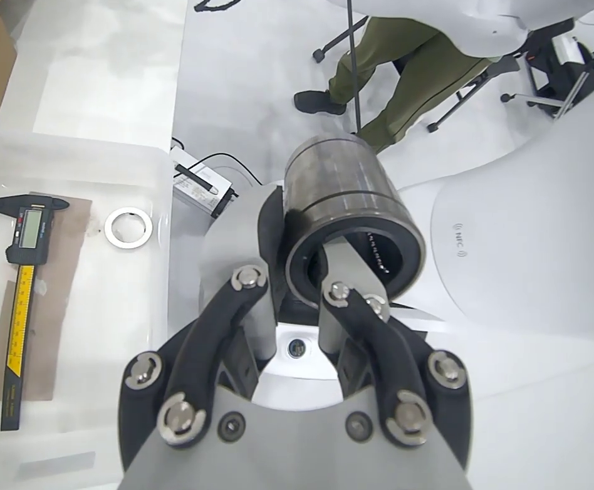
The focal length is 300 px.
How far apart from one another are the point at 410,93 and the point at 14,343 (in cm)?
111.4

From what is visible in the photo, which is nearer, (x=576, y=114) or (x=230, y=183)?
(x=576, y=114)

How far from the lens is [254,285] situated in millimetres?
93

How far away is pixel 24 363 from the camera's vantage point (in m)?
0.303

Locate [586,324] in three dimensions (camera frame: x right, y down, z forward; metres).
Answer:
(0.257, 0.072, 0.251)

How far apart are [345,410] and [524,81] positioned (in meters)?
3.301

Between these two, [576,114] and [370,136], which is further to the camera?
[370,136]

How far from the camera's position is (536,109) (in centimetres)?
231.4

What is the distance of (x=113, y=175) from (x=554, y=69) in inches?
120.52

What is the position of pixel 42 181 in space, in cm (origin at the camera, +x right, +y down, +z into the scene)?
(-28.5, -7.0, 32.5)

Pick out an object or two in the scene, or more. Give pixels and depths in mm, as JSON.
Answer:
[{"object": "digital caliper", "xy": [22, 284], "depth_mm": 305}, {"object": "tray", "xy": [52, 146], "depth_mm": 271}, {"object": "metal washer", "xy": [109, 228], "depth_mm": 342}, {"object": "dark metal cylindrical bearing", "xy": [346, 195], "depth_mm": 113}]

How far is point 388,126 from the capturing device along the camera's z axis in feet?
3.509

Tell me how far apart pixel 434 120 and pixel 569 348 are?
1.760 m

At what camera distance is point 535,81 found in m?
2.350

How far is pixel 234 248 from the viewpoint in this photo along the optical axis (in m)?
0.106

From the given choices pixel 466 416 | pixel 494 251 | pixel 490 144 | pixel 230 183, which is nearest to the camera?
pixel 466 416

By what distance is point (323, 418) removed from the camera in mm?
64

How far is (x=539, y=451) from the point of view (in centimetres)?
164.2
